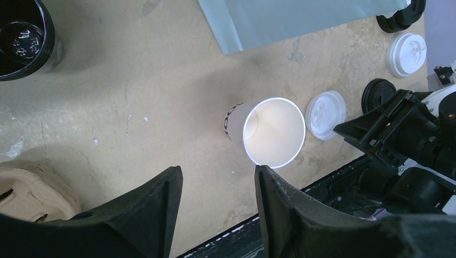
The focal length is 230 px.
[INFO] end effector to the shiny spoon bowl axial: Not found
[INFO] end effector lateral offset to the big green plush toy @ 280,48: Not in this picture
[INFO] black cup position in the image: 23,37
